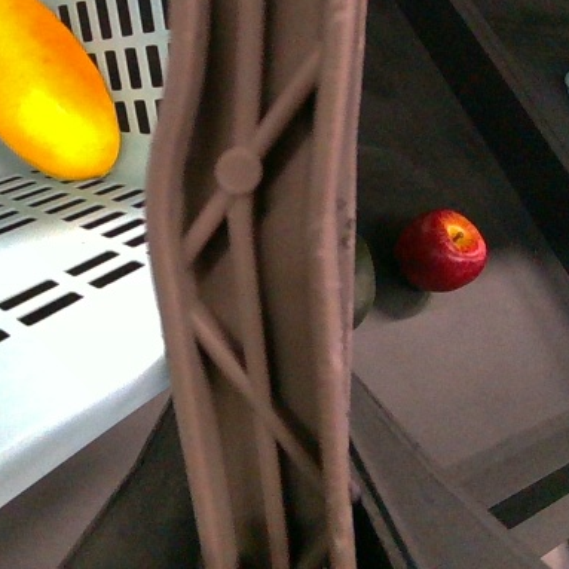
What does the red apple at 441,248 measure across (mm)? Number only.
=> 81
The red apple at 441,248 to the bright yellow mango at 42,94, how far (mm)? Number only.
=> 407
